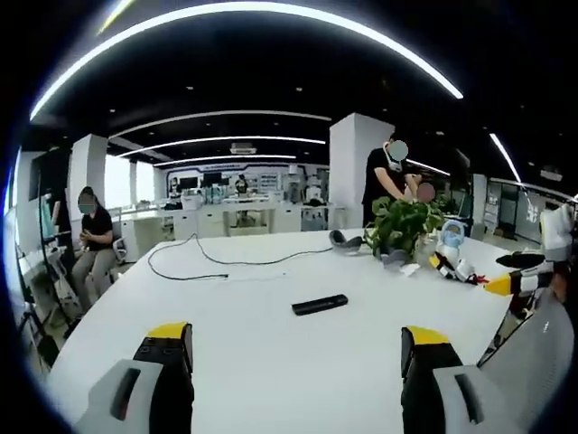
The point at (431, 251) has a depth from the camera of 65 cm.
Of the point at (385, 108) and the point at (331, 297), the one with the larger depth is the point at (385, 108).
For the point at (149, 269) versus the point at (292, 172), closer to the camera is the point at (149, 269).
Seen from the camera, the point at (248, 115) lies at a depth of 279 cm.
Between the point at (385, 108) and the point at (292, 172), the distance is 293 cm.
Seen from the camera, the point at (184, 198) lies at a depth of 236 cm.
